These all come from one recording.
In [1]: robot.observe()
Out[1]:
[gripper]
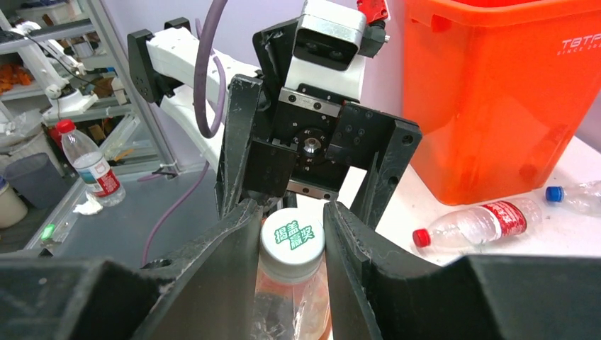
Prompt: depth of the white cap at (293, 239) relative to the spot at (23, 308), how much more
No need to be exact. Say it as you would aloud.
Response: Ten centimetres

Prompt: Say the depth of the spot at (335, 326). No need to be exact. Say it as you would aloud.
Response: Ten centimetres

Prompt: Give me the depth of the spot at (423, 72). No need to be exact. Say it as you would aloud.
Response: Fifty-seven centimetres

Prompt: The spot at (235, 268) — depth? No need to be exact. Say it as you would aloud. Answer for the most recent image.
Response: Nine centimetres

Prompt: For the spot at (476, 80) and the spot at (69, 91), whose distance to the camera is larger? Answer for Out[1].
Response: The spot at (69, 91)

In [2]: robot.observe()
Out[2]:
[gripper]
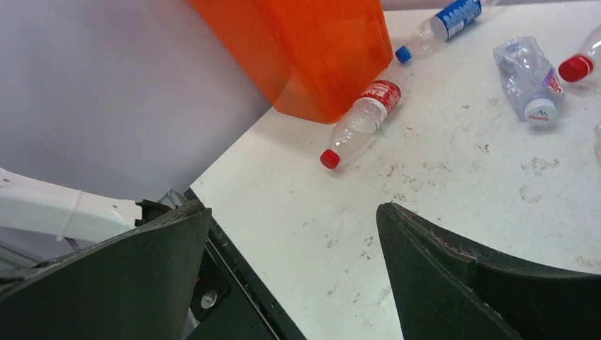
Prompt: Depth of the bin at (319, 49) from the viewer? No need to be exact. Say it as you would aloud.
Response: Fifty-three centimetres

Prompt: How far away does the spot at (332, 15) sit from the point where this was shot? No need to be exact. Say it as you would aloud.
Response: Fifty-three centimetres

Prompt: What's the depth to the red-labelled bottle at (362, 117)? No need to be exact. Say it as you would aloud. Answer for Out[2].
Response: Fifty-three centimetres

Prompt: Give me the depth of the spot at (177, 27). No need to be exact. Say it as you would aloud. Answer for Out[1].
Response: Forty-six centimetres

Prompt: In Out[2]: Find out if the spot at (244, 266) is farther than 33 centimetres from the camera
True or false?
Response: True

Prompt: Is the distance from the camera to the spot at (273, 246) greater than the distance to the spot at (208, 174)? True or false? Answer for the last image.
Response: False

